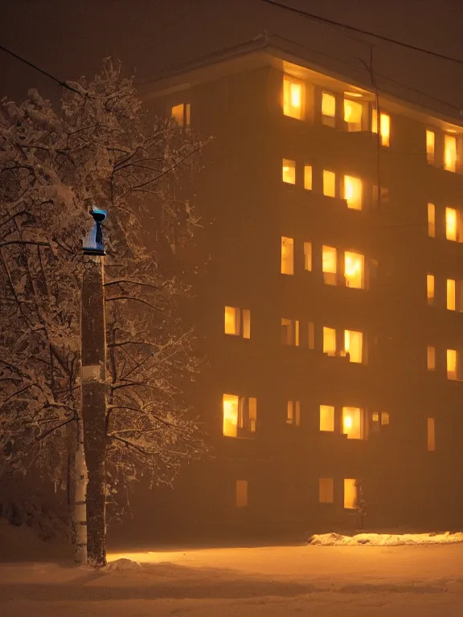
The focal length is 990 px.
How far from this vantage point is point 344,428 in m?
45.7

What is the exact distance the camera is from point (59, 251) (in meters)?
20.4

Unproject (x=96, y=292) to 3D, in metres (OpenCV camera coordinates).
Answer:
(-2.52, -0.29, 18.47)

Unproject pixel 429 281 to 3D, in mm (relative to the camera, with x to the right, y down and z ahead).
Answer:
(10097, -1372, 50281)

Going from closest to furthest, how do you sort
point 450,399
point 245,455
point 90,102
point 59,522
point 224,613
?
point 224,613 → point 90,102 → point 59,522 → point 245,455 → point 450,399

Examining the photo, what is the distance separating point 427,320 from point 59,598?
37.8 m

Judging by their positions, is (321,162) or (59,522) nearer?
(59,522)

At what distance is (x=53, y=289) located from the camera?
68.2 ft

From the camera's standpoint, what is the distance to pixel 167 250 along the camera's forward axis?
1601 inches

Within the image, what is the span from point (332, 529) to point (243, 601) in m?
29.0

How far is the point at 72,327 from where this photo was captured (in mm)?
20156

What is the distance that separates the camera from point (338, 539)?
2884 cm

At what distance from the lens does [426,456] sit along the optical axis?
48719 mm

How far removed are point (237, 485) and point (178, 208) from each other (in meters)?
22.0

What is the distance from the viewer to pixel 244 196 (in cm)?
4369

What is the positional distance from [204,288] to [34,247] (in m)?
22.0

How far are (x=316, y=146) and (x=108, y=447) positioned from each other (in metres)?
27.6

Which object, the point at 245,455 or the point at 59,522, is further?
the point at 245,455

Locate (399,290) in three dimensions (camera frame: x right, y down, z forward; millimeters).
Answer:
(8294, -891, 48594)

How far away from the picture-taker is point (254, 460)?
4241cm

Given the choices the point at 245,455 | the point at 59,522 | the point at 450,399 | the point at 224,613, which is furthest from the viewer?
the point at 450,399

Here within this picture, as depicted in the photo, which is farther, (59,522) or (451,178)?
(451,178)

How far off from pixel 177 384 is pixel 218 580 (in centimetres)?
2622
